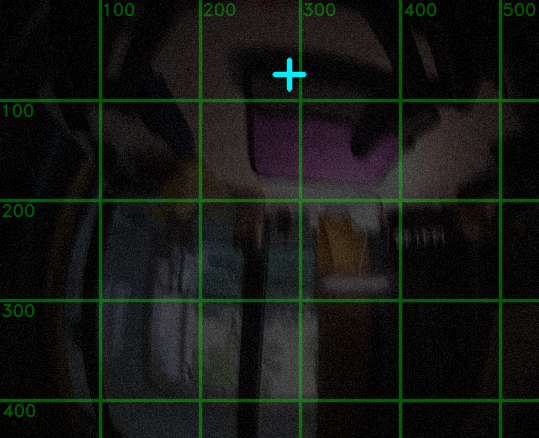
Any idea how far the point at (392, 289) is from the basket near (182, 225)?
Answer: 68.6 cm
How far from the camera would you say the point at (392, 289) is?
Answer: 56.4 cm
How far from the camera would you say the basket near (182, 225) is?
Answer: 56.1 cm
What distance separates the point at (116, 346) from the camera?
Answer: 122.3 cm
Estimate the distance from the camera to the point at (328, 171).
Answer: 44.6 cm
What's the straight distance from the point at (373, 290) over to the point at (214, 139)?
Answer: 60.6 cm
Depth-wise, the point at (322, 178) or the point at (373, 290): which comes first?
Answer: The point at (322, 178)
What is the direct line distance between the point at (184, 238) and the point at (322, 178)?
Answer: 42.1 cm
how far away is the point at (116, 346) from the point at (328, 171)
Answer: 216.1 cm
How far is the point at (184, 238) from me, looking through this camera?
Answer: 57.4 cm
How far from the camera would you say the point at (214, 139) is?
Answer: 36.6 cm
